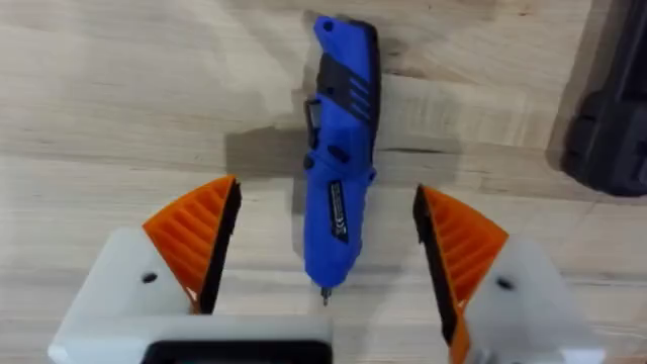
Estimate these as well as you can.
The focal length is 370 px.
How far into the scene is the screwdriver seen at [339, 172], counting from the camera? Its depth is about 27.2 centimetres.
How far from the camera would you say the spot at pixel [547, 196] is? Roughly 35.0 centimetres from the viewpoint.
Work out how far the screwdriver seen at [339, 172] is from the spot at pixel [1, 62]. Somewhere around 24.7 centimetres.
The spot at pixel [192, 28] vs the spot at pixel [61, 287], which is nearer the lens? Closer: the spot at pixel [192, 28]
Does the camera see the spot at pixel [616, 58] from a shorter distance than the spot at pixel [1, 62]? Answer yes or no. No.
